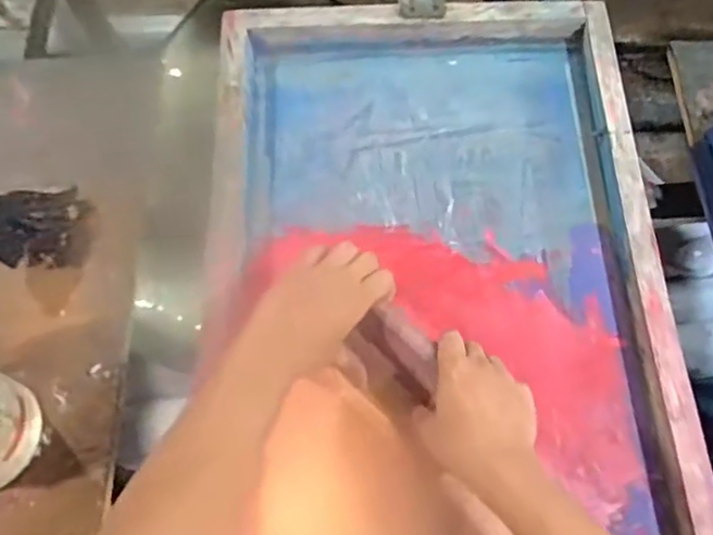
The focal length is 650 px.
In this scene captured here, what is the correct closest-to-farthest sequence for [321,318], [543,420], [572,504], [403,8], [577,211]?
[572,504] < [321,318] < [543,420] < [577,211] < [403,8]

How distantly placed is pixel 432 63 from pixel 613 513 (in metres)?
0.537

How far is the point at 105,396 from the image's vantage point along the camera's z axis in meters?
0.666

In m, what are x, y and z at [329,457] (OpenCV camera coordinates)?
(-0.021, 0.175, 0.613)

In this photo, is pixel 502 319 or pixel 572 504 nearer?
pixel 572 504

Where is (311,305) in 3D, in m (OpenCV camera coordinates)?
(-0.031, 0.029, 0.517)

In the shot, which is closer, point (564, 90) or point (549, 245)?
point (549, 245)

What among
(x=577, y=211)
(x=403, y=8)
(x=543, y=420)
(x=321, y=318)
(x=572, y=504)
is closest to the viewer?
(x=572, y=504)

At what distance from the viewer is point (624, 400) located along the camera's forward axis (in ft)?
1.942

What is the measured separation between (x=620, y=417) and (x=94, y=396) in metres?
0.500

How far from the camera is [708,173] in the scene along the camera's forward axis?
2.286 ft

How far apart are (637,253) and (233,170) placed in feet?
1.430

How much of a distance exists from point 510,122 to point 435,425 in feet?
1.268

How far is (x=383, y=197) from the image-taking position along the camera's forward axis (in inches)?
28.27

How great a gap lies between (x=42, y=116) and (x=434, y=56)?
459 mm

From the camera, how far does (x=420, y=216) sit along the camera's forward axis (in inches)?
27.69

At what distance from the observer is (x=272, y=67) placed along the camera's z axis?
0.793m

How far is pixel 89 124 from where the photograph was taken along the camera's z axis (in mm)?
820

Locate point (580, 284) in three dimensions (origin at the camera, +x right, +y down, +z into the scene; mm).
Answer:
(235, 18, 650)

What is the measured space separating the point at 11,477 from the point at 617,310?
0.578 meters

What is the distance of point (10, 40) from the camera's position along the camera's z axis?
0.892 meters

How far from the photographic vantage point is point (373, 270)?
562mm

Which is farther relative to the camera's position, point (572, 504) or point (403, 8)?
point (403, 8)
